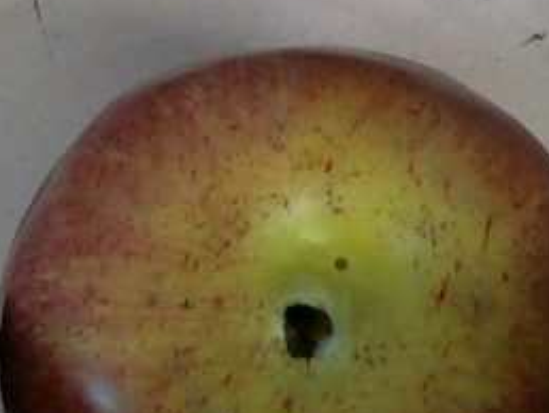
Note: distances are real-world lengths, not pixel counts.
distance between the spot at pixel (305,273) and the spot at pixel (247,256): 6 millimeters
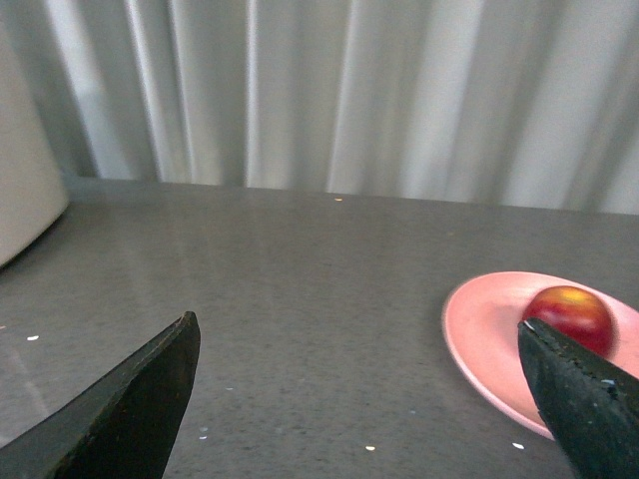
distance between the spot at pixel (413,359) and the spot at pixel (325,381): 94 millimeters
